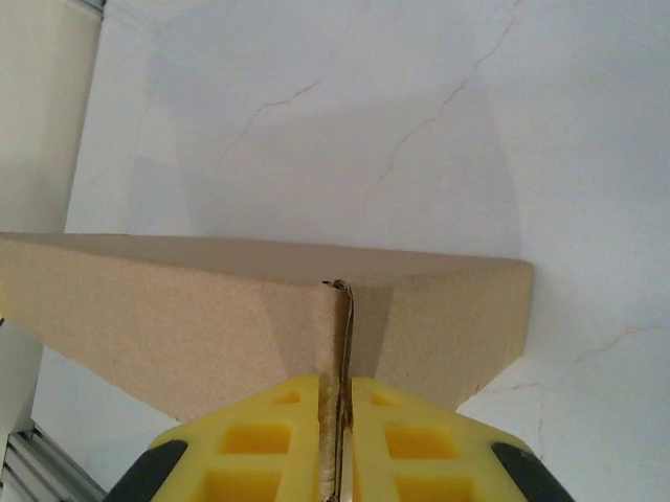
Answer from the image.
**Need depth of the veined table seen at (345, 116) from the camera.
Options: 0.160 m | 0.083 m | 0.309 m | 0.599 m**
0.309 m

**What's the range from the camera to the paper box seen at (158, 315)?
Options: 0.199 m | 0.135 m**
0.135 m

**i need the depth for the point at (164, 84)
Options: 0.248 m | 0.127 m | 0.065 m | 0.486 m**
0.486 m

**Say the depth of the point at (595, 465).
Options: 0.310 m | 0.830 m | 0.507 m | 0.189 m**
0.189 m

